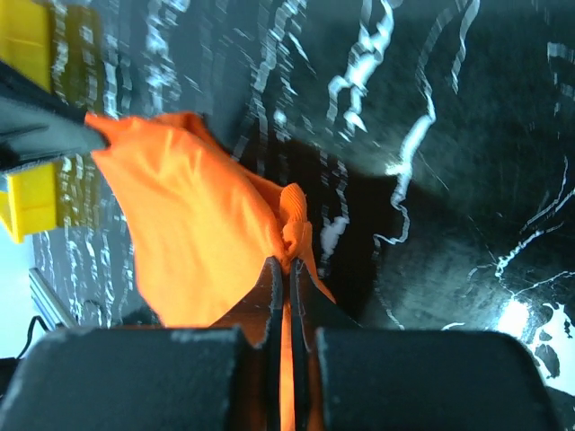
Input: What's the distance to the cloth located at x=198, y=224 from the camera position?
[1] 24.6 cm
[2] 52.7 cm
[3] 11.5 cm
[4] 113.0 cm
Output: [1] 24.6 cm
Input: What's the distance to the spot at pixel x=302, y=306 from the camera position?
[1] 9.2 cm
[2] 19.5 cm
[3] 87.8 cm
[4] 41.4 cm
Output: [1] 9.2 cm
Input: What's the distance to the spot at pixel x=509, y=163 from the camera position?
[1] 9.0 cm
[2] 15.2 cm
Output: [2] 15.2 cm
